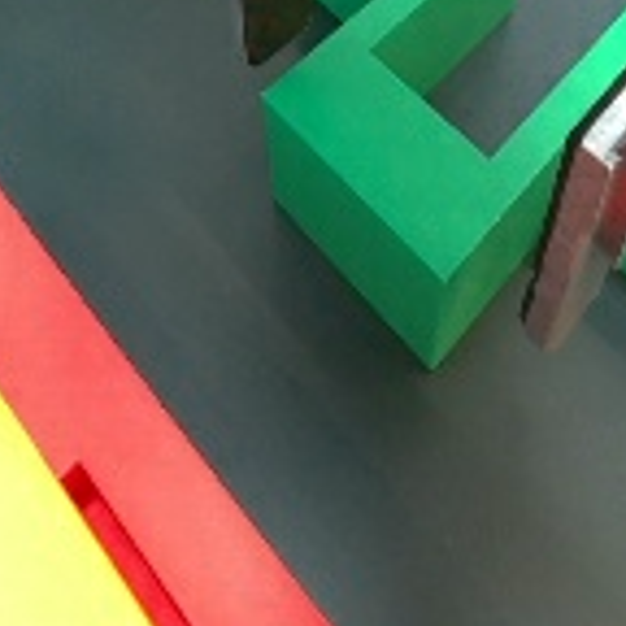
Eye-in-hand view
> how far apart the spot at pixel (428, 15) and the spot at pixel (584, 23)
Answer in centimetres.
About 6.7 cm, straight-line.
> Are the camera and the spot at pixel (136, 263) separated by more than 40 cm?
No.
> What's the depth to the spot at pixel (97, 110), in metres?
Somewhere near 0.212 m.
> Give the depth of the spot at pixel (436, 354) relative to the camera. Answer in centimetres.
That's 16.5 cm.
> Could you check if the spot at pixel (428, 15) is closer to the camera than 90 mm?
No.
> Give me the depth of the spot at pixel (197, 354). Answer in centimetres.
It's 17.5 cm away.
